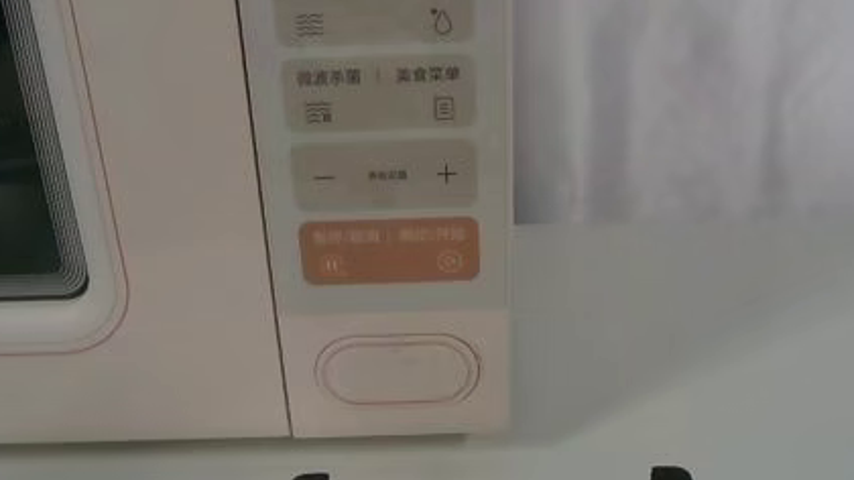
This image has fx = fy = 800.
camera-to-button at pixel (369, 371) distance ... 28 centimeters
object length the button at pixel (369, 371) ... 6 centimeters
